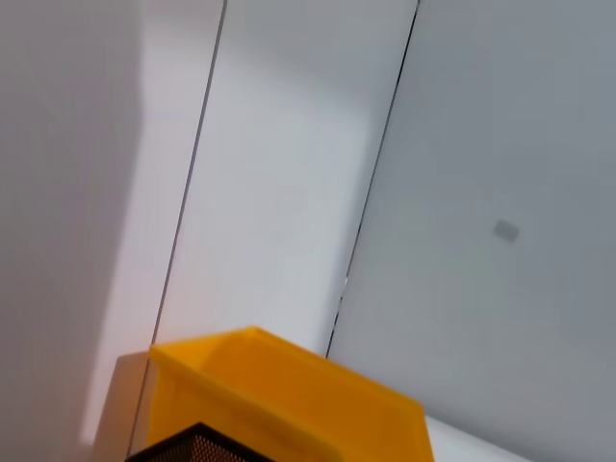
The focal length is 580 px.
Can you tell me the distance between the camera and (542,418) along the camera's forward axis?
0.742 metres

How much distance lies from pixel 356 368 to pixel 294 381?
33.2 cm

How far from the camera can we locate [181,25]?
1.418ft

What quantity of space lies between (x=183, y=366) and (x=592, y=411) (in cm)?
53.0

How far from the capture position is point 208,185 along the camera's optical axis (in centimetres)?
51.9

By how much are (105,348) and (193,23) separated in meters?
0.259

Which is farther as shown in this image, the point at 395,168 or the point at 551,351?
the point at 395,168

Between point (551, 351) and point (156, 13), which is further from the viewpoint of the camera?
point (551, 351)

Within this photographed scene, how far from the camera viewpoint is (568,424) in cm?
72.8

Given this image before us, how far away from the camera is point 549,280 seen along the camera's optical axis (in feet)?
2.421

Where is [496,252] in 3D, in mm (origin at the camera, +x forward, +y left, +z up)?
(768, -253, -25)

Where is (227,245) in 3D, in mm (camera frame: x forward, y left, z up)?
(572, 72, -12)

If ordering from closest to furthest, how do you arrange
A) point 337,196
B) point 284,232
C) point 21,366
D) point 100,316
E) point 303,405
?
point 21,366 → point 100,316 → point 303,405 → point 284,232 → point 337,196

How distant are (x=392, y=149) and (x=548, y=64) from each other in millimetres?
221

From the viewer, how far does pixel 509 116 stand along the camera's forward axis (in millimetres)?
757

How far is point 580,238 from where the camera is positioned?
721 millimetres

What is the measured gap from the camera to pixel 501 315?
76.4cm

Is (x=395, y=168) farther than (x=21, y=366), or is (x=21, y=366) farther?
(x=395, y=168)

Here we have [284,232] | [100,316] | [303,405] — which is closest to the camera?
[100,316]

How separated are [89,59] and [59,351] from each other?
0.204 meters

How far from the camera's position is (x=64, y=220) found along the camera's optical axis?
1.289 ft

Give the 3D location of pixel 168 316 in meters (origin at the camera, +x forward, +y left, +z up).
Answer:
(0.523, 0.118, -0.073)

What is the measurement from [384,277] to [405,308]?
0.052 metres
